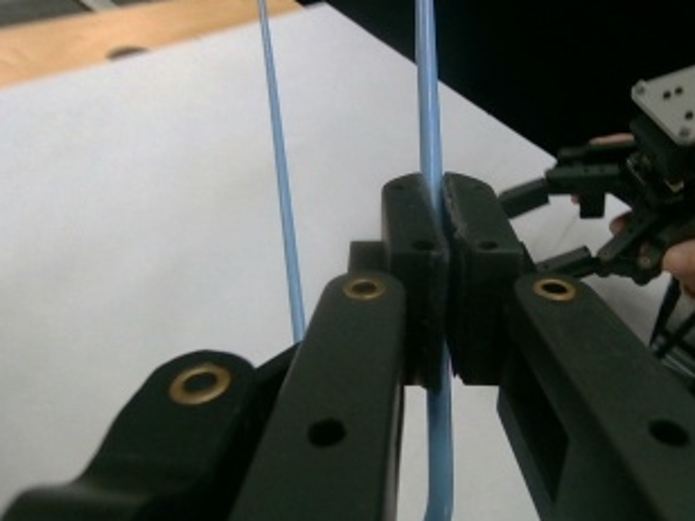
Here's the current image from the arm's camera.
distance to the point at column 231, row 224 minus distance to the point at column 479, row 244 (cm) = 26.9
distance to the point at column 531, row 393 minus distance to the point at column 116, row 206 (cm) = -26.5
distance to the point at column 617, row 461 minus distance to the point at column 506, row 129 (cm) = -48.2
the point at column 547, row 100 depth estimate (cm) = 98.6
